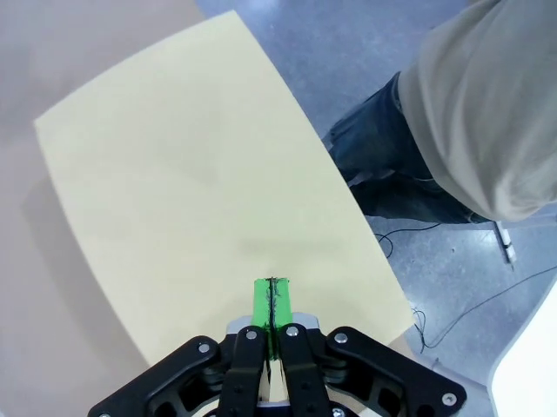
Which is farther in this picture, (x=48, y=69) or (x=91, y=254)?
(x=48, y=69)

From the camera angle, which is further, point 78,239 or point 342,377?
point 78,239

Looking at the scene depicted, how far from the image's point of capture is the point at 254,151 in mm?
242

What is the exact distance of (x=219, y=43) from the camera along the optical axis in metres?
0.245

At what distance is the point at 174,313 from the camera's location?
0.730 ft

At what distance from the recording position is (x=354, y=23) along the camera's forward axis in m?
1.460

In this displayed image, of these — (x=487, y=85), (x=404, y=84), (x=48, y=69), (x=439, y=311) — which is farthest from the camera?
(x=439, y=311)

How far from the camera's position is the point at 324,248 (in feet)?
0.802

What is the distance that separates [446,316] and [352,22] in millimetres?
1625

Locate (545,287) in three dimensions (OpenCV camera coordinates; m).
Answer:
(1.781, 0.482, 1.520)

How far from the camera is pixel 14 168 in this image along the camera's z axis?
1.022ft

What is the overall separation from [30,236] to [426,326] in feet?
5.077

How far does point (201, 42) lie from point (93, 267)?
210mm

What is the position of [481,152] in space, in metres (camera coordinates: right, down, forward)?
(0.274, -0.085, 0.359)

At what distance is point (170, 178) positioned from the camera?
0.755 ft

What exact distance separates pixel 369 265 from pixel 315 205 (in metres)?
0.067

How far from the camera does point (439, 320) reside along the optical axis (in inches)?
53.44

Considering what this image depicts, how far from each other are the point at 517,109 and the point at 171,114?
1.193 feet

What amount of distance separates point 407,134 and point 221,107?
39.1 cm

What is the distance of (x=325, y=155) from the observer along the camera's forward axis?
251mm

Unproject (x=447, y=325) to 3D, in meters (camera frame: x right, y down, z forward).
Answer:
(0.851, 0.556, 1.362)

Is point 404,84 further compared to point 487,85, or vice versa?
point 404,84

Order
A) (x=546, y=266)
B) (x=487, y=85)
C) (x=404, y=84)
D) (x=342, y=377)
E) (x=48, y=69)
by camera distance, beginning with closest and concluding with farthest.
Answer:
(x=342, y=377), (x=487, y=85), (x=48, y=69), (x=404, y=84), (x=546, y=266)
